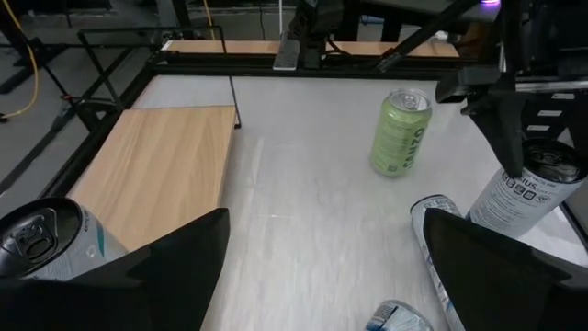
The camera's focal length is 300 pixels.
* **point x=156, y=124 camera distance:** 0.48 m.
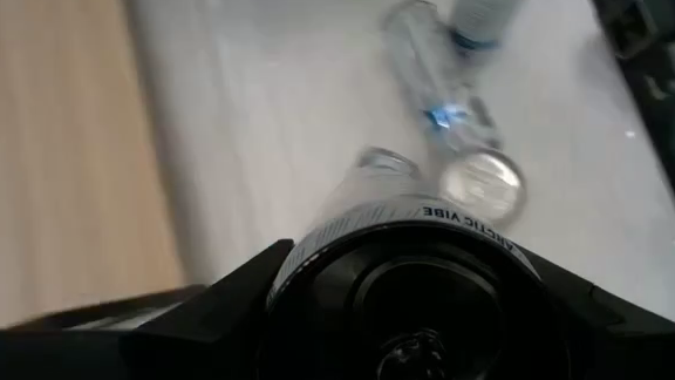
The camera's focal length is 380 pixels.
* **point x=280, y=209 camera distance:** 0.38 m.
